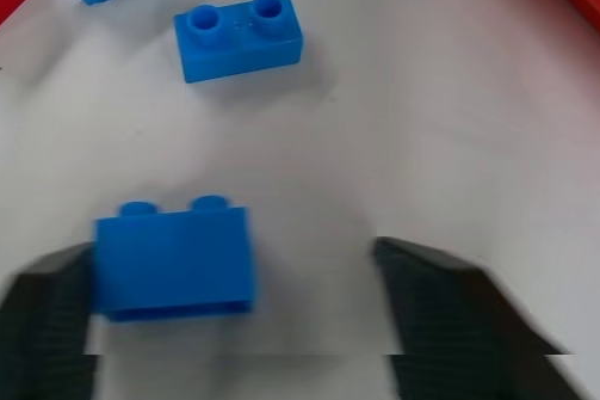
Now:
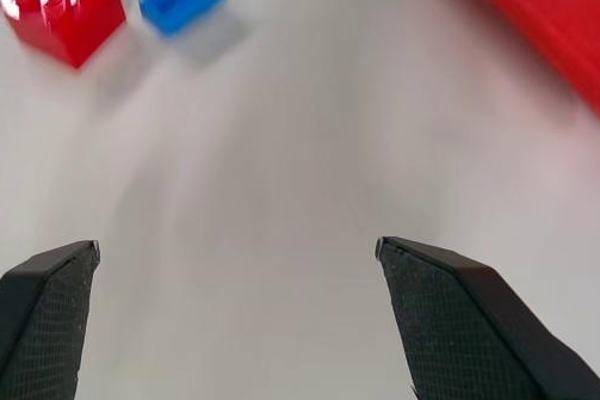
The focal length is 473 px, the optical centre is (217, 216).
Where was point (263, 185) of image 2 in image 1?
hidden
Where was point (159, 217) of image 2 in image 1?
hidden
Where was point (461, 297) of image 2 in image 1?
on the gripper
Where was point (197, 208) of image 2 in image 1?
hidden
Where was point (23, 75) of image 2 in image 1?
out of view
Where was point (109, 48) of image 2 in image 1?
[18, 21]
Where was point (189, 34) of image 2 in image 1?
[125, 1]
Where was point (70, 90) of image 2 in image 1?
out of view
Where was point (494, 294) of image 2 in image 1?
on the gripper
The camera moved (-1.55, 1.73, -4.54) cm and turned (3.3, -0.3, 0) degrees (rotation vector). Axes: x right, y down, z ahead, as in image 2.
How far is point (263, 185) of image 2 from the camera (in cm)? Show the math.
In image 1: hidden, so can't triangulate
Depth by eye: about 16.6 cm
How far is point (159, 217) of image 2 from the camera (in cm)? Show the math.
In image 1: hidden, so can't triangulate
Depth by eye: about 16.2 cm
